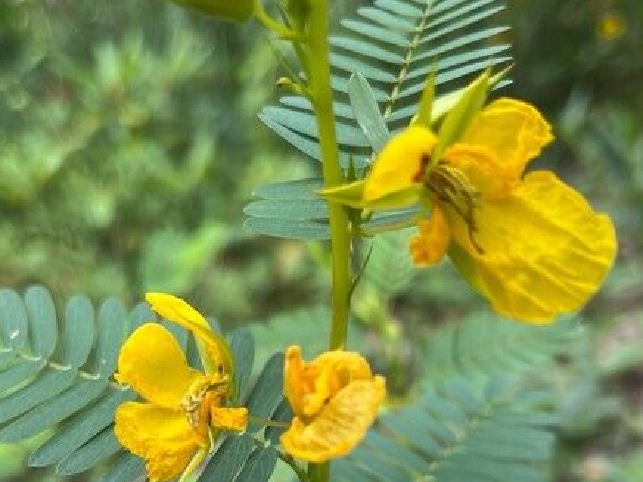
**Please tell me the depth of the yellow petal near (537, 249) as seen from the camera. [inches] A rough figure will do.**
About 7 inches.

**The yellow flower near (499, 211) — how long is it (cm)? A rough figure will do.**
around 3 centimetres

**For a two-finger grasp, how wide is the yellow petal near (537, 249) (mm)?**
Probably around 20 millimetres.

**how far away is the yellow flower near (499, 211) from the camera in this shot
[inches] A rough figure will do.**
I'd say 7 inches.

